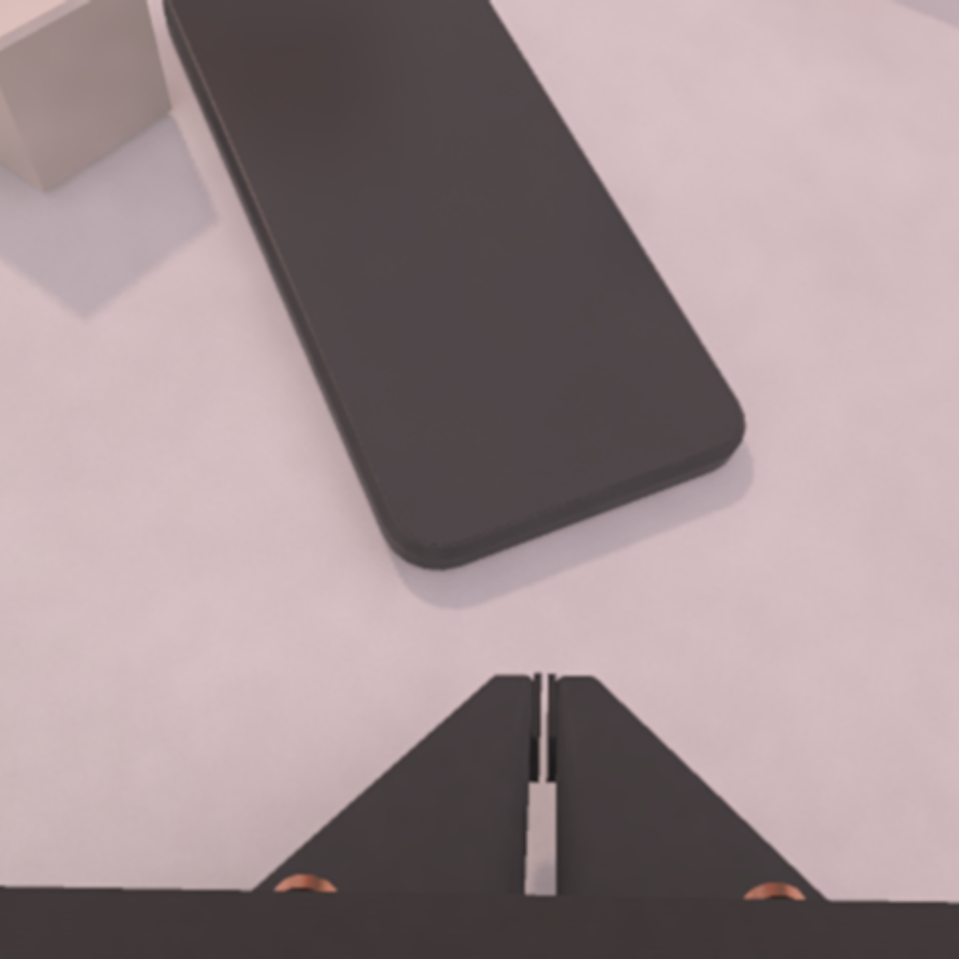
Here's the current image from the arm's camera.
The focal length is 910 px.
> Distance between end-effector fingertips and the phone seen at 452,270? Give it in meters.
0.087m
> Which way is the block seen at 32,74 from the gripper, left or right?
left
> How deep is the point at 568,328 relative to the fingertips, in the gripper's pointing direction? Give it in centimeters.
6.2cm
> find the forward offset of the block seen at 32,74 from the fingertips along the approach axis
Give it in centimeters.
5.9cm
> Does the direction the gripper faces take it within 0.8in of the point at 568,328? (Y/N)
N
